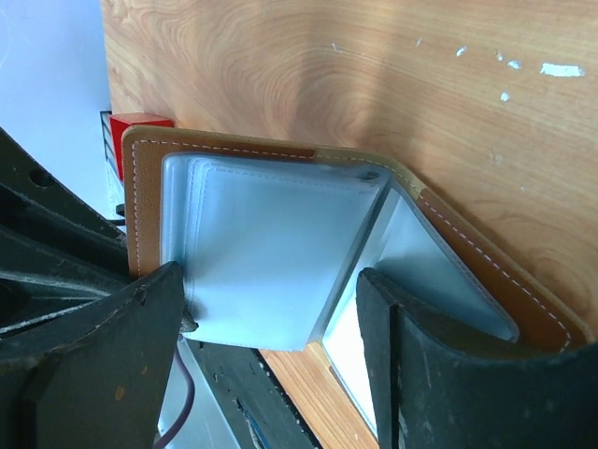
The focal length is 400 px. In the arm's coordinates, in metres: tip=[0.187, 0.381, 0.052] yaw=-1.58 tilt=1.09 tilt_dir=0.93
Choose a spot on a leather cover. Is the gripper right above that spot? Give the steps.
Leather cover: at (555, 332)
Spot straight below the gripper: (269, 270)
Offset right in the image ≈ 0.082 m
Offset up in the image ≈ 0.007 m, after correcting for the viewing angle (in raw pixels, the point is below the landing spot)
Image right, in the arm's axes = (cos(yaw), sin(yaw)) = (cos(-1.58), sin(-1.58)) = (-0.009, -1.000)
Image up, in the arm's axes = (-sin(yaw), cos(yaw)) = (1.000, -0.009)
Move = offset right · image right + offset up · image up = 0.082 · (-0.009, -1.000) + 0.007 · (1.000, -0.009) = (0.006, -0.082) m
New position = tip + move = (0.187, 0.381) + (0.006, -0.082) = (0.193, 0.299) m
Length of the move = √(0.006² + (-0.082)²) = 0.082 m
Lined up (within 0.02 m)? 0.082 ≥ 0.02, so no
